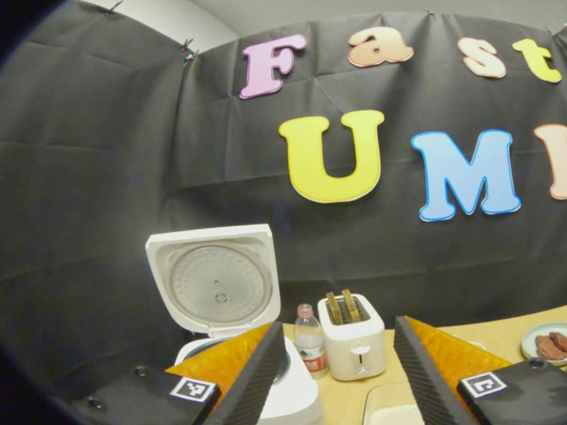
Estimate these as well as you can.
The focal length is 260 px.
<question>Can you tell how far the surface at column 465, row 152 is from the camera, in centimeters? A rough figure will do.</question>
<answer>It's roughly 63 centimeters from the lens.</answer>
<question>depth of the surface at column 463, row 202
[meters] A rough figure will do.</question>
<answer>Roughly 0.64 meters from the viewpoint.</answer>
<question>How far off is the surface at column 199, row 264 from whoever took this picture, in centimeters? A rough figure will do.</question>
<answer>Maybe 49 centimeters.</answer>
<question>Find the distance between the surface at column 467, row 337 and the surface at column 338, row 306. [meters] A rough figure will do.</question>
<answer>Approximately 0.43 meters.</answer>
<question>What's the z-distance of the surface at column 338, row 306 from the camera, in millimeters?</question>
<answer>The camera is 552 millimeters from the surface at column 338, row 306.</answer>
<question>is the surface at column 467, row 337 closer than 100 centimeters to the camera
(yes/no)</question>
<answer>yes</answer>
